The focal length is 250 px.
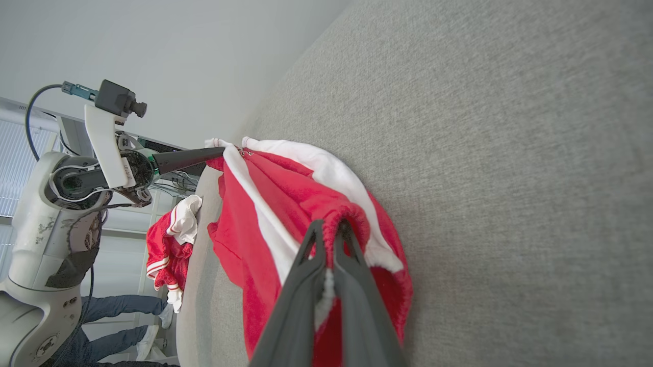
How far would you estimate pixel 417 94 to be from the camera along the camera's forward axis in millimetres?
176

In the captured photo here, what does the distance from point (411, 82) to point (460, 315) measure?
0.495ft

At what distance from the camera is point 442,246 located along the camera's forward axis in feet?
0.42

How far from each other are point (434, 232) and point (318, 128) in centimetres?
16.0

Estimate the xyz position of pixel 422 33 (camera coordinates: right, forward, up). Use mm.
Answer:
(74, 188, 112)

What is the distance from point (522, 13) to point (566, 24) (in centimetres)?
2.6

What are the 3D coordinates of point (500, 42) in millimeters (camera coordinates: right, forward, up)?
(102, 142, 81)

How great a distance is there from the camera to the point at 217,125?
929mm

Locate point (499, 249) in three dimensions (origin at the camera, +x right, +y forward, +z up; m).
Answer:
(0.078, 0.111, -0.030)

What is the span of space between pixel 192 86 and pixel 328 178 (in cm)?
73.8

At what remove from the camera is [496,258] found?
0.11m

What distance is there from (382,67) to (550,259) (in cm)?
17.6

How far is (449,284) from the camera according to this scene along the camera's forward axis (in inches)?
4.76

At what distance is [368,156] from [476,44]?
0.320 ft

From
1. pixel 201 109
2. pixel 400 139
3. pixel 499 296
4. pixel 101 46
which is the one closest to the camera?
pixel 499 296

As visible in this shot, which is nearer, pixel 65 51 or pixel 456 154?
pixel 456 154

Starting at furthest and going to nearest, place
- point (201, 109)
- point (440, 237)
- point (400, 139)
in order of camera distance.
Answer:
point (201, 109) → point (400, 139) → point (440, 237)

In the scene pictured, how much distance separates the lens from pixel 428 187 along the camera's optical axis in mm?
145

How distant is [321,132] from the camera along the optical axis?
248 mm

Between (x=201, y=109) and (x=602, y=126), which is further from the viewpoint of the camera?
(x=201, y=109)

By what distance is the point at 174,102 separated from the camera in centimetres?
81.6

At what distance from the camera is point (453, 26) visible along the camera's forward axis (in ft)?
0.56

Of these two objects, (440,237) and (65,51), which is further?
(65,51)
